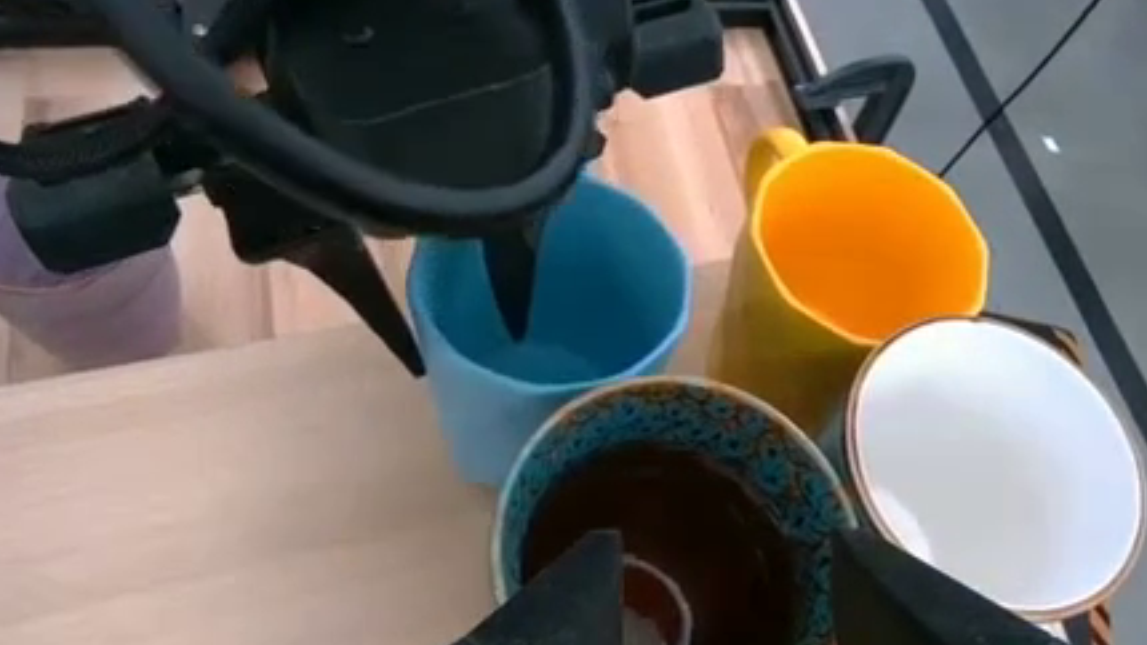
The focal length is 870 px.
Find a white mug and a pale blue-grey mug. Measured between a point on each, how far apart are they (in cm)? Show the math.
White mug: at (977, 435), depth ~ 25.5 cm
Pale blue-grey mug: at (612, 297), depth ~ 32.2 cm
Difference across the image ~ 12.1 cm
Depth difference = 32.2 - 25.5 = 6.7 cm
Distance = sqrt(difference across the image**2 + depth difference**2) = sqrt(12.1**2 + 6.7**2) = 13.8 cm
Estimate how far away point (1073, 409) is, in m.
0.265
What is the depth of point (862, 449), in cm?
24.4
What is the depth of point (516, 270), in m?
0.279
